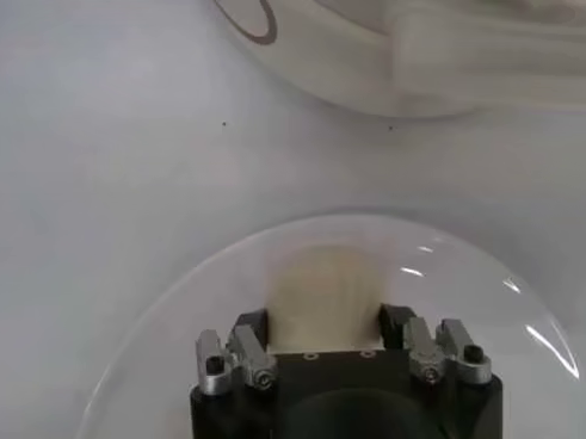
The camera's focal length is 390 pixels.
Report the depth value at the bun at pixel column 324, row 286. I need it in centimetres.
The camera is 23 centimetres from the bun at pixel column 324, row 286.

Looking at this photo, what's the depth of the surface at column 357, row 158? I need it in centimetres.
The surface at column 357, row 158 sits about 26 centimetres away.

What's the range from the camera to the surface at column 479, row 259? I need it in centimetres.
Maybe 25 centimetres.

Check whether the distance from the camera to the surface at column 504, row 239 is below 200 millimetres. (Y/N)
N

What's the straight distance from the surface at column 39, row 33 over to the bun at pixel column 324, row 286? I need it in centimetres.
roughly 23 centimetres

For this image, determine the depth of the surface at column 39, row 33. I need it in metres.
The camera is 0.25 metres from the surface at column 39, row 33.

